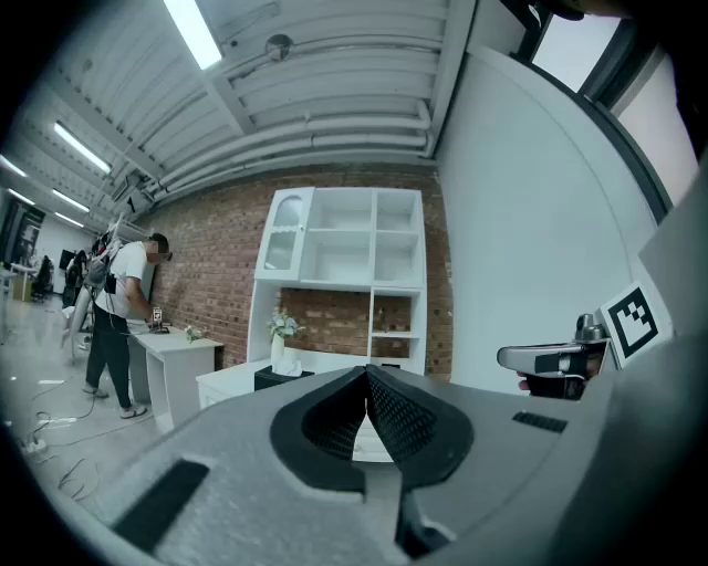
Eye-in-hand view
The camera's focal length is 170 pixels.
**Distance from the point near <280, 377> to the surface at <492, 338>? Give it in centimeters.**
roughly 93.5 centimeters

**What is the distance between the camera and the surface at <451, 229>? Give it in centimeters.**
roughly 113.7 centimeters

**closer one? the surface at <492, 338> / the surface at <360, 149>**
the surface at <492, 338>

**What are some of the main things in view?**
Gripper, white cabinet, desk, person, flowers, ceiling lights

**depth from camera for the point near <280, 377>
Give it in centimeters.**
roughly 50.8 centimeters

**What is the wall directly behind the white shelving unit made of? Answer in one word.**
Brick

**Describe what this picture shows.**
A fisheye view over a gripper's black jaws shows a room with a white cabinet against a brick wall and a person in a white T-shirt standing at a white desk on the left.

